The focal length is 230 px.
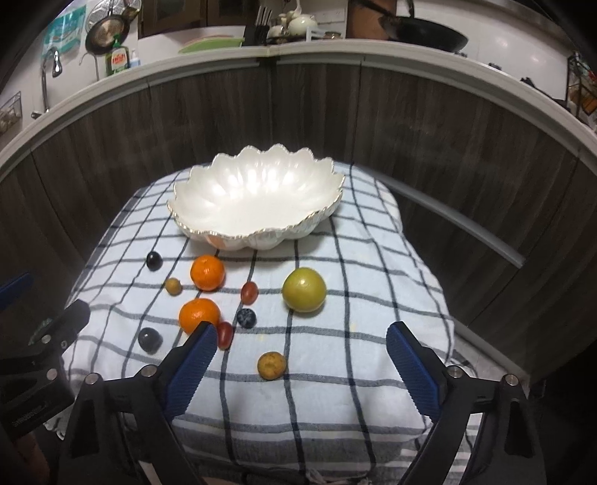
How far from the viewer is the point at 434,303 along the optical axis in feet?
0.796

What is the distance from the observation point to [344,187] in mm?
441

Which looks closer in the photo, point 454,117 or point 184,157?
point 454,117

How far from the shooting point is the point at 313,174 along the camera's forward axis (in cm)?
40.4

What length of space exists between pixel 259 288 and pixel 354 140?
0.540 meters

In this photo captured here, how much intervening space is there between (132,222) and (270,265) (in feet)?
1.044

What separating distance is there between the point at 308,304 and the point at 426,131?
502mm

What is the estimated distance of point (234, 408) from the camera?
6.75 inches

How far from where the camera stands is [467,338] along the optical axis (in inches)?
24.59

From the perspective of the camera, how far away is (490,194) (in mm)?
390

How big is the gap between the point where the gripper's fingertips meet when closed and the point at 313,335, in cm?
11.1

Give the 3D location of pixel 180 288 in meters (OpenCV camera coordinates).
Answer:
(-0.154, 0.041, 0.261)

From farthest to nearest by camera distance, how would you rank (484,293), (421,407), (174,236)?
1. (484,293)
2. (174,236)
3. (421,407)

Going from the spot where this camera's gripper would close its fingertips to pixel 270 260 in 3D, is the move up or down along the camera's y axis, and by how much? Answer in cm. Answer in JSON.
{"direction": "up", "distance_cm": 3.1}

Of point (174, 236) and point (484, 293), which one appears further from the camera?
point (484, 293)

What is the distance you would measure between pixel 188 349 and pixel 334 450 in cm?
15.8

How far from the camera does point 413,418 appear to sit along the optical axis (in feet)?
0.474

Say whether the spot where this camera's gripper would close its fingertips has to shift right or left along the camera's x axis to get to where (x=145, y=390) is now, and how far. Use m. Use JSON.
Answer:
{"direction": "left", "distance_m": 0.053}

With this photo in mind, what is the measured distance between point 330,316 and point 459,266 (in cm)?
51.9

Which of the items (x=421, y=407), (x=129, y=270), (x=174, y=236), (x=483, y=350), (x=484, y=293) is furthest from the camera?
(x=483, y=350)

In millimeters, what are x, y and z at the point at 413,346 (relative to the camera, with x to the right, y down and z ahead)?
(47, 37, 83)

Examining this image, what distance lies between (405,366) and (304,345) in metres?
0.150

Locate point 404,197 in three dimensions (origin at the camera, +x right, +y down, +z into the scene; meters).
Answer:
(0.287, -0.165, 0.584)

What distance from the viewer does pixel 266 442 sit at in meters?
0.150

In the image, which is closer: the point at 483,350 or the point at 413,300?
the point at 413,300

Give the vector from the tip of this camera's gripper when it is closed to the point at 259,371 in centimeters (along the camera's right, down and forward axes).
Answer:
(-4.0, 6.8, 6.0)

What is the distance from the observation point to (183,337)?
0.725ft
